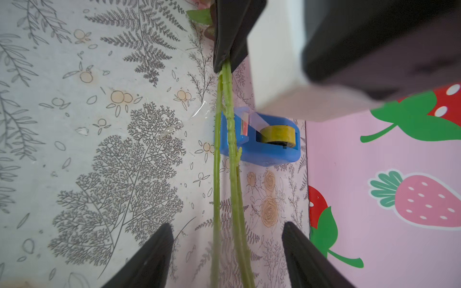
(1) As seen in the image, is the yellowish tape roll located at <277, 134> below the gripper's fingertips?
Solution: no
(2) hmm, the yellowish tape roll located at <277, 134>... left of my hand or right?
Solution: right
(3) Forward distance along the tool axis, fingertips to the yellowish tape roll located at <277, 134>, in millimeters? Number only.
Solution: 113
